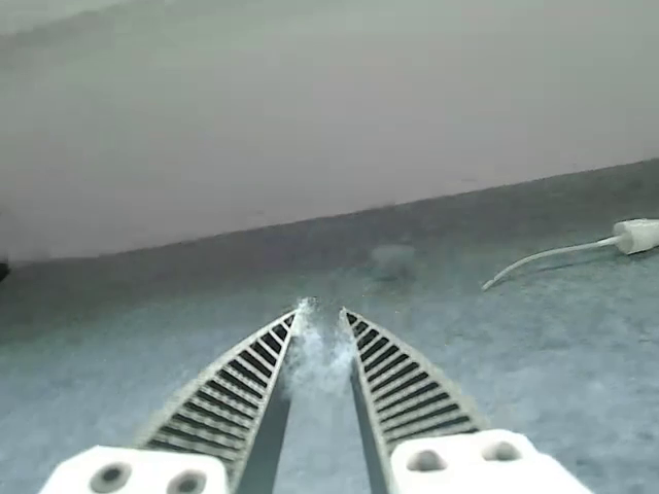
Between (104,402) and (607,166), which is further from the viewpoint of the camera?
(607,166)

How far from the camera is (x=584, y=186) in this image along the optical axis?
1.384 ft

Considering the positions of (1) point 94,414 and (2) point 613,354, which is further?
(1) point 94,414

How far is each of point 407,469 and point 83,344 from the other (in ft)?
1.320

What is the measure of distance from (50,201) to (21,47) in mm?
161

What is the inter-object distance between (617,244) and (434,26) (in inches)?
8.83

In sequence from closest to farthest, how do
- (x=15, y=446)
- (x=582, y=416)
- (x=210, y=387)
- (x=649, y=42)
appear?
(x=210, y=387) → (x=582, y=416) → (x=15, y=446) → (x=649, y=42)

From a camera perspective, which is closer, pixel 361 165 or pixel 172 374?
pixel 172 374

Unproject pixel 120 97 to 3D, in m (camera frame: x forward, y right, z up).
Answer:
(0.448, -0.200, 0.144)

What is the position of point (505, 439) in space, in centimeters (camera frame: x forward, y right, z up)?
(8.0, 3.0, -3.3)

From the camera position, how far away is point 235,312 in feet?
1.279

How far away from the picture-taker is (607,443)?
21.8 cm

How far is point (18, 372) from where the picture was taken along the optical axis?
1.286 feet

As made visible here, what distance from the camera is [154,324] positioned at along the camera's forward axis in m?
0.403

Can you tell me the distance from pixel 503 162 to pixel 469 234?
9.2cm

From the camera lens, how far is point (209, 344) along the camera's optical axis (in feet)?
1.180

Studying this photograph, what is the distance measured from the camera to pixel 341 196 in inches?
18.85

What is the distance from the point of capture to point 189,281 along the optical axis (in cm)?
45.5

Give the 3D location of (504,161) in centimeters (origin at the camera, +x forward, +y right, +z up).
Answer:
(44.3, 16.6, 8.1)

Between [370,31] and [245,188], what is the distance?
0.640ft

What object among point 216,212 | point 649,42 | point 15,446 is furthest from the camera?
point 216,212

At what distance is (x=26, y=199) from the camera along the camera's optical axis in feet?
1.703

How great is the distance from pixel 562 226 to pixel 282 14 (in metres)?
0.292
